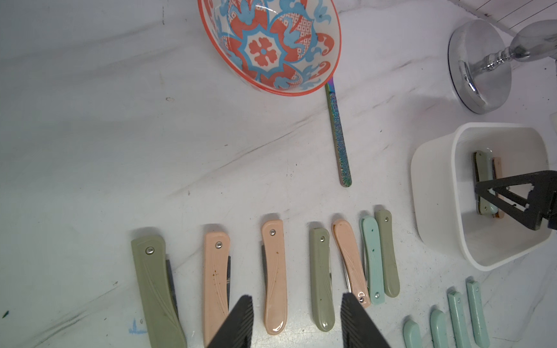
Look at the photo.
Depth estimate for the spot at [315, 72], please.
about 20.5 centimeters

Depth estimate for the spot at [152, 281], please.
about 17.0 centimeters

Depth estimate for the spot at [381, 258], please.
about 25.1 centimeters

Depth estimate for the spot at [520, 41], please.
about 30.9 centimeters

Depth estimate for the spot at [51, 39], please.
about 17.1 centimeters

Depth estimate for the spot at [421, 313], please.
about 27.9 centimeters

